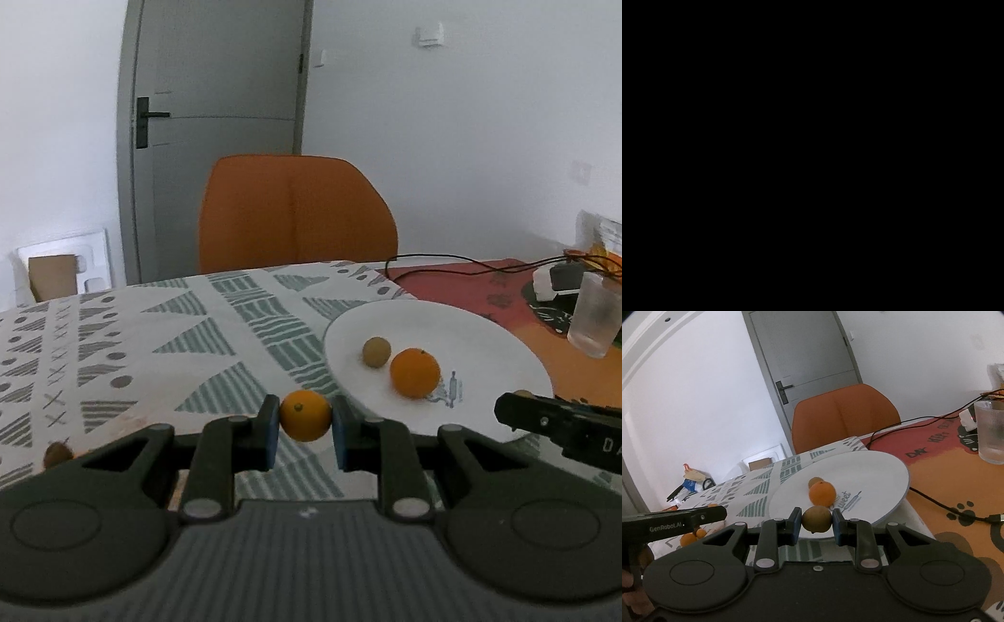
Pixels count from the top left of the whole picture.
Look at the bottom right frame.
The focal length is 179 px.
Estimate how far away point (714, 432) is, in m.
1.643
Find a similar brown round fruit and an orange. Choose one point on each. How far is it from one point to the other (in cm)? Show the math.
Similar brown round fruit: pixel (817, 518), depth ≈ 11.9 cm
Orange: pixel (822, 494), depth ≈ 25.4 cm
Gap in the image plane ≈ 0.7 cm
Depth gap = 25.4 - 11.9 = 13.5 cm
Total distance = √(gap in the image plane² + depth gap²) = √(0.7² + 13.5²) = 13.5 cm
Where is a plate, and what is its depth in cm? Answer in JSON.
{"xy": [885, 474], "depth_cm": 25.8}
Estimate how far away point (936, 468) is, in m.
0.262
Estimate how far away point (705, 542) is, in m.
0.065
